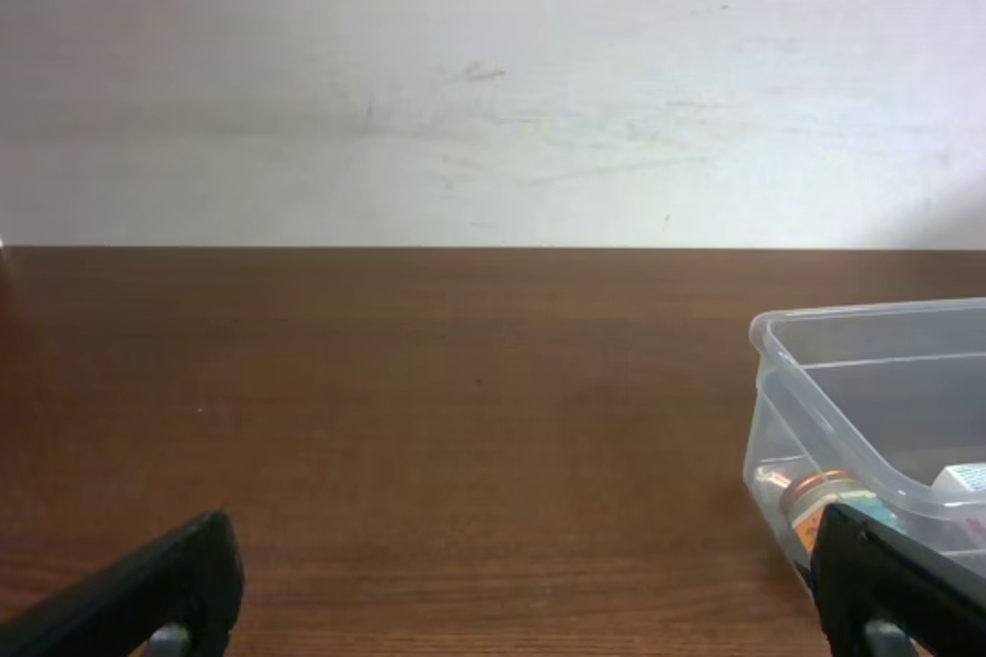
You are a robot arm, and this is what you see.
<question>left or right of the gripper, the container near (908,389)?</question>
<answer>Aligning the TCP with the container requires a shift to the right.</answer>
<question>By how much should the gripper move forward to bring its tips level with the container?</question>
<answer>Moving straight along its axis, the tool tip reaches the level of the container after 0.214 metres.</answer>
